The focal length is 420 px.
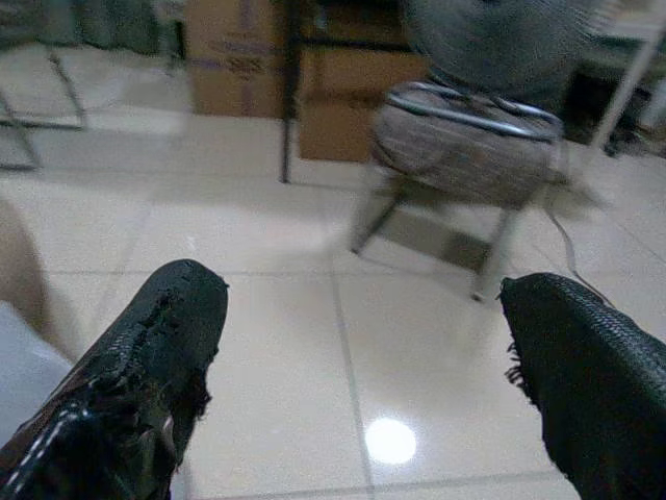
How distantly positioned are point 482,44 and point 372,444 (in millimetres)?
847

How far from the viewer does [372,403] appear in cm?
83.6

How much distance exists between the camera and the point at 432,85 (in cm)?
112.9

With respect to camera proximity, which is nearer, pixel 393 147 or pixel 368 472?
pixel 368 472

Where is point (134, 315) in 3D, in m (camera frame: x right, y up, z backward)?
(-0.033, -0.011, -0.071)

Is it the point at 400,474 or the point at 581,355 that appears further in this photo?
the point at 400,474

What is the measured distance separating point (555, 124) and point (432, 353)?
1.949 feet

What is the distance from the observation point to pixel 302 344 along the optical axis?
36.64 inches

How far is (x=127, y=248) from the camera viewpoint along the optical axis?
3.712 feet

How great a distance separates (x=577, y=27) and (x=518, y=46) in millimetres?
111

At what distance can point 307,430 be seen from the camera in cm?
77.9

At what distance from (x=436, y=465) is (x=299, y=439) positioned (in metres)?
0.248

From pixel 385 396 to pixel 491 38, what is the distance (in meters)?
0.777

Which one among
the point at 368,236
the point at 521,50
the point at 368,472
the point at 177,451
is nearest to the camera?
the point at 177,451

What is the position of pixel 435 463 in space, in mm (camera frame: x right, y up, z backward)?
(182, -383, -756)

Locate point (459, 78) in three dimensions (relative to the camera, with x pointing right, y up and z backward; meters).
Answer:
(0.303, 0.406, -1.020)

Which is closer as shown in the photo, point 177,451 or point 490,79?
point 177,451

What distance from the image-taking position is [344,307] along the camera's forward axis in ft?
3.372

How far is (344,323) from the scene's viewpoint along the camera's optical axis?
3.252 ft

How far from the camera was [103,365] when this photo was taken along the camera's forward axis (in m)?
0.061

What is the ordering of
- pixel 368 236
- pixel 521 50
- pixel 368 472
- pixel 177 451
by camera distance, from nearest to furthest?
pixel 177 451 < pixel 368 472 < pixel 521 50 < pixel 368 236

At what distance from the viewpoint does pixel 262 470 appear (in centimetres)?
71.7

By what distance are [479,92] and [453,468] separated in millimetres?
856
